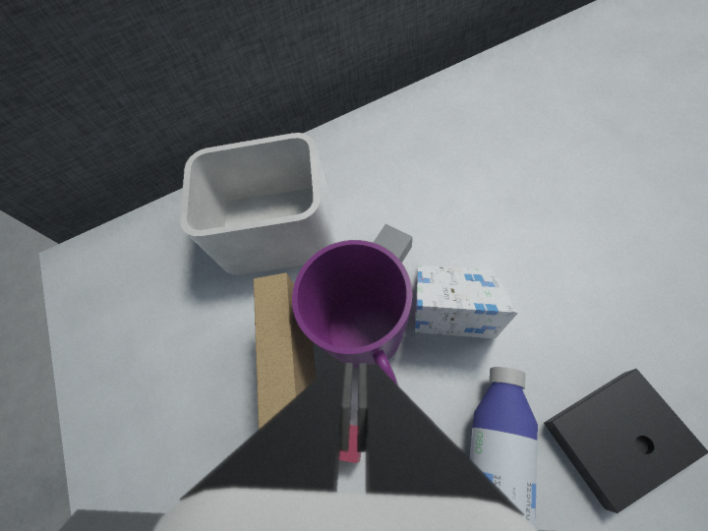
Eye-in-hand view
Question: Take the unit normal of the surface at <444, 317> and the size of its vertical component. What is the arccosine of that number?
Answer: Around 90 deg

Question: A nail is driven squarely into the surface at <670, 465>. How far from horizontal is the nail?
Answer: Around 90 deg

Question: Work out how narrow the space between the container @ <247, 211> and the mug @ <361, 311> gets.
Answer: Around 5 centimeters

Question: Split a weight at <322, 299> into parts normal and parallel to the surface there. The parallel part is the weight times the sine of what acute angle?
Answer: Around 86 deg

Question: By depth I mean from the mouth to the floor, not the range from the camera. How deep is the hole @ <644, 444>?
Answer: Around 1 centimeter

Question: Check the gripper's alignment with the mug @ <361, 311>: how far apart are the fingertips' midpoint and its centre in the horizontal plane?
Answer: Around 9 centimeters

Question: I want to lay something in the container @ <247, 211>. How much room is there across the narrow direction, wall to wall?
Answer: Around 9 centimeters

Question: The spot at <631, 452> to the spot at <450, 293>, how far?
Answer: Around 19 centimeters

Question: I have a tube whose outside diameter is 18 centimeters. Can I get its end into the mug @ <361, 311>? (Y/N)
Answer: N

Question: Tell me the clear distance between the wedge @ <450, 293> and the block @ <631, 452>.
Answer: Around 8 centimeters

